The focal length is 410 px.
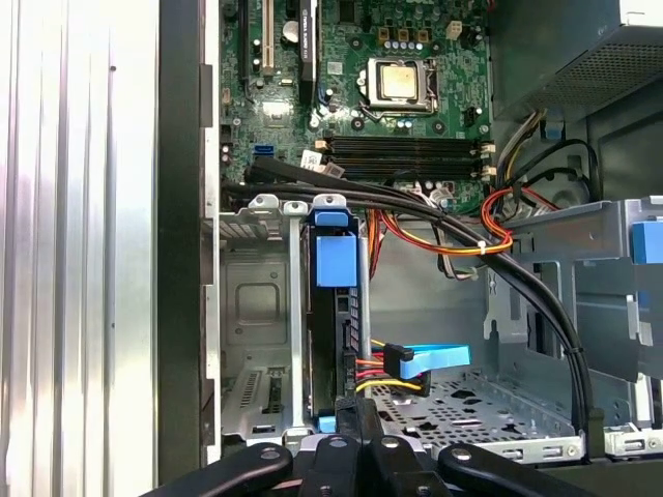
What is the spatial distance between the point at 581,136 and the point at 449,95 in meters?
0.143

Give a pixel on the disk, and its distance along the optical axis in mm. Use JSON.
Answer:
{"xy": [334, 312], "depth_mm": 215}

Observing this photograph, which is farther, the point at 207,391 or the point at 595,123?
the point at 595,123

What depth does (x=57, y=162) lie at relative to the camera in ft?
1.135

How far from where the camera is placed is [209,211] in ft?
0.643

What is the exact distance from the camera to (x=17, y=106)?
0.345m

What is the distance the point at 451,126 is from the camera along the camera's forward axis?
37.3cm

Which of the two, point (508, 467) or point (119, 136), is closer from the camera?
point (508, 467)

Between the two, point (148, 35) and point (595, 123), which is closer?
point (148, 35)

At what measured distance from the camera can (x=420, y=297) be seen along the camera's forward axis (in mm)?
377

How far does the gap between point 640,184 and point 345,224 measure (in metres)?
0.286

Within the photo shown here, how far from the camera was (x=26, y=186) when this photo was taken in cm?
34.1

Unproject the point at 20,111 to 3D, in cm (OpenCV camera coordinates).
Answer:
(-26.5, -12.1, 34.5)

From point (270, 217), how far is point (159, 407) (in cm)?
11.7

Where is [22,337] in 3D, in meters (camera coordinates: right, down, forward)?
(-0.256, 0.069, 0.334)

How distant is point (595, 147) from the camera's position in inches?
15.37

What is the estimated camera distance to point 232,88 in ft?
1.146

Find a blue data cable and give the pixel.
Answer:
(435,360)

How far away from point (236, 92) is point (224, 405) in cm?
25.2
